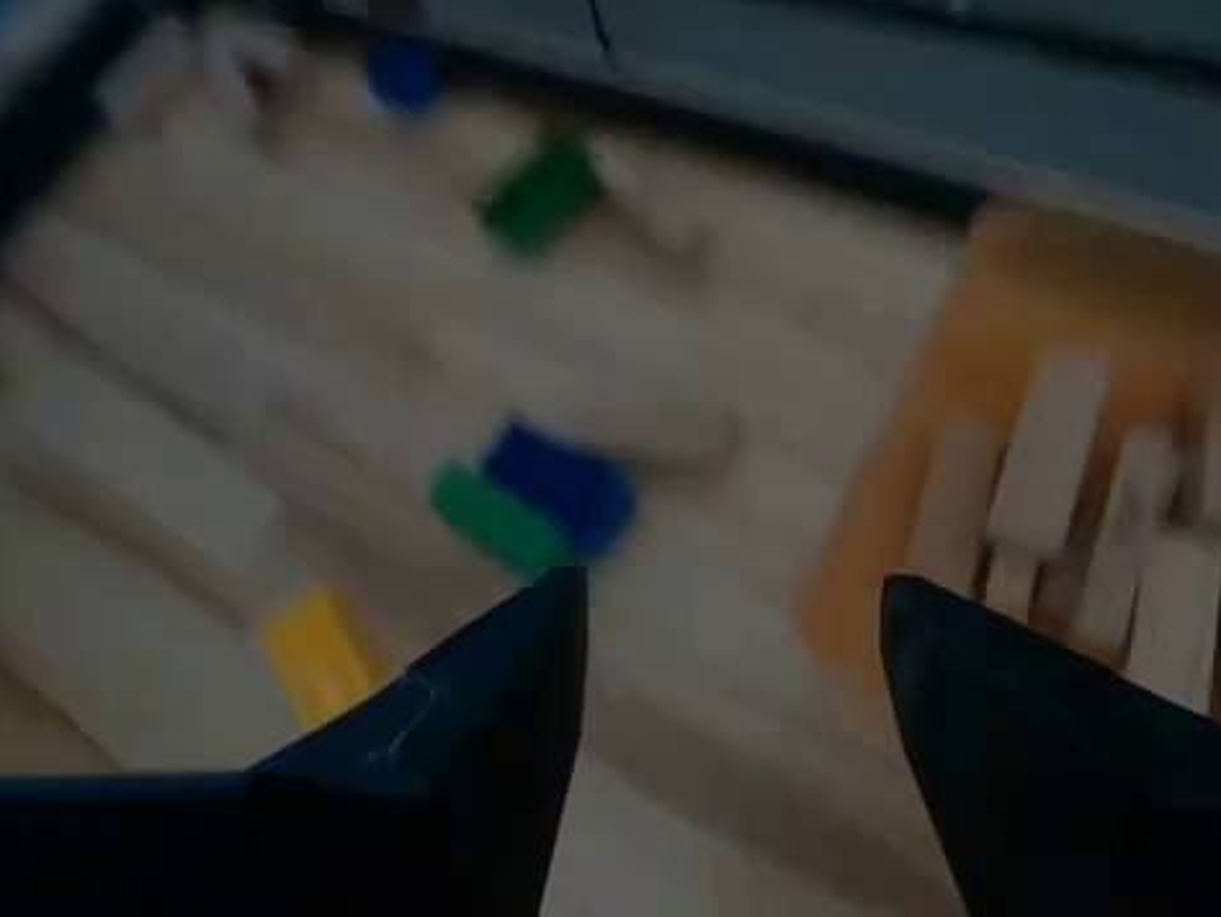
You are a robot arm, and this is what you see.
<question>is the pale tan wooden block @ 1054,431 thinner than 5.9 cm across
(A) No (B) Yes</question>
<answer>B</answer>
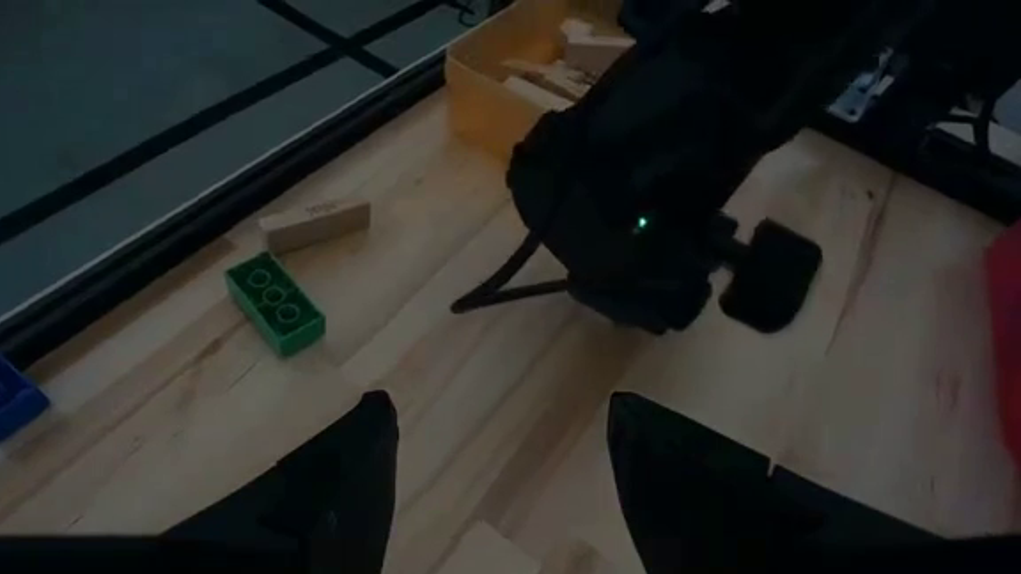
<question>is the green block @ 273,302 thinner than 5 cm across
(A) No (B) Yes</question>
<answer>B</answer>
